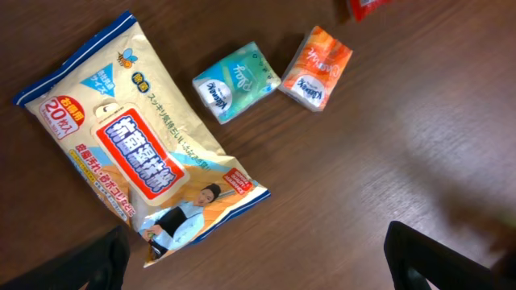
(1) If you flipped this picture across its vertical axis, on which side of the green packet at column 240, row 79 would the yellow wipes pack be: left or right?
a) left b) right
Solution: b
(2) Is the yellow wipes pack closer to the image's right edge than to its left edge?
a) yes b) no
Solution: b
